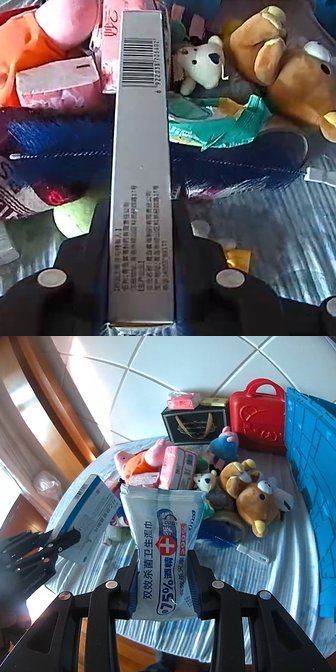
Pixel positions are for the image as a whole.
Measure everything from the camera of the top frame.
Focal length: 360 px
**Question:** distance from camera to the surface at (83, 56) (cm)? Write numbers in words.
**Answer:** forty centimetres

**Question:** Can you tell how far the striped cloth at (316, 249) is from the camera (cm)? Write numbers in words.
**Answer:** forty centimetres

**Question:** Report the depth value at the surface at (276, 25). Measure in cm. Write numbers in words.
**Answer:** thirty-nine centimetres

